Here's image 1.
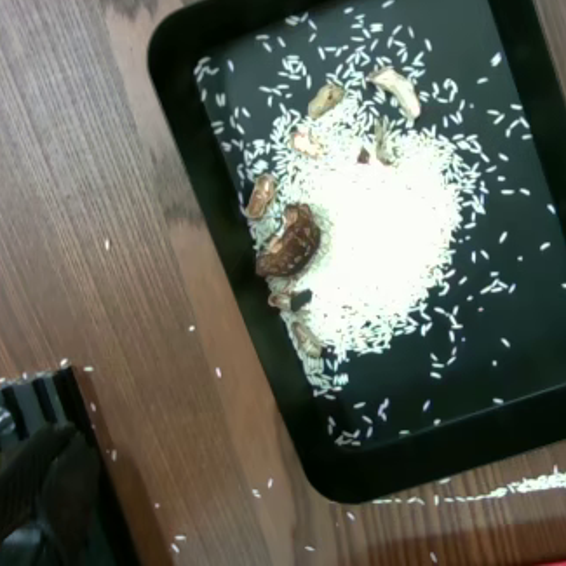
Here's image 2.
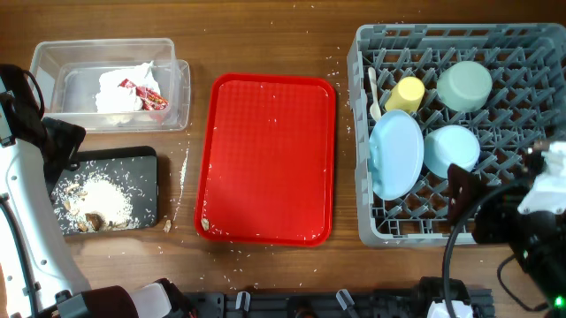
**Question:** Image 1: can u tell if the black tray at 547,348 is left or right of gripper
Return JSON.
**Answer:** {"estimate": "right"}

